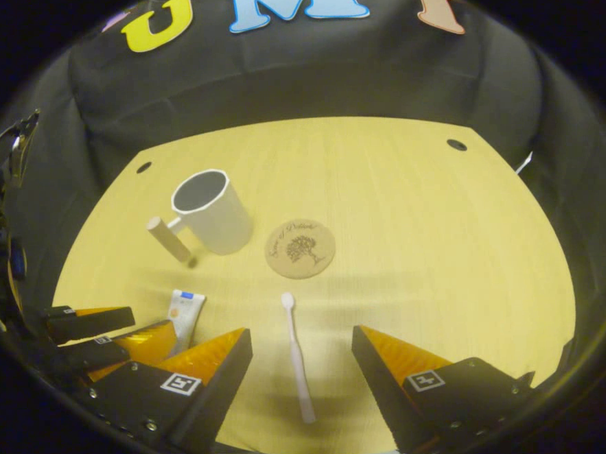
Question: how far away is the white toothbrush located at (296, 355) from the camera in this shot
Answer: about 179 millimetres

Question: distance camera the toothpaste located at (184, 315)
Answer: about 200 millimetres

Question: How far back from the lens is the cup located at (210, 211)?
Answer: about 201 millimetres

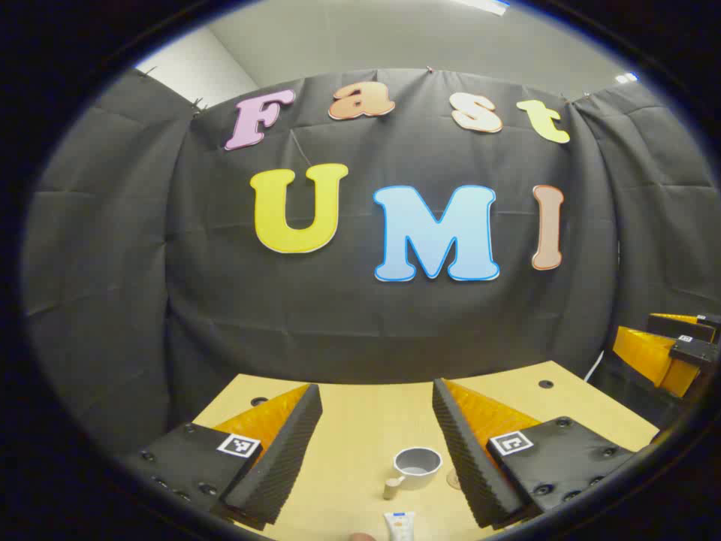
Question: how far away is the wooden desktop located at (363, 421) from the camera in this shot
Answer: about 448 millimetres

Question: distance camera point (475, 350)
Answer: about 607 millimetres

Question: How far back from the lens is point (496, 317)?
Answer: about 596 millimetres

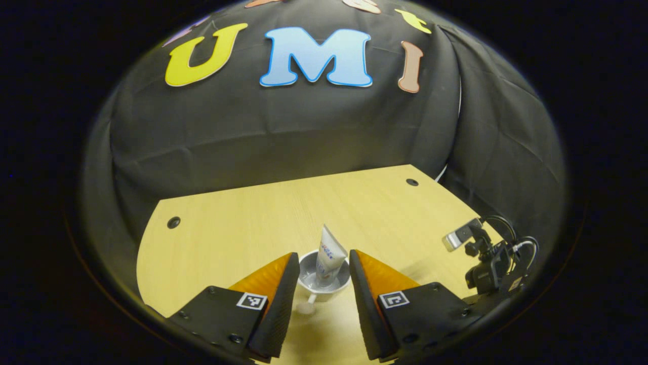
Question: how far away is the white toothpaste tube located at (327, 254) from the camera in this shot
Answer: about 173 millimetres

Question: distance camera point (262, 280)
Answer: about 85 millimetres

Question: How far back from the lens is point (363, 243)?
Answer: about 345 millimetres

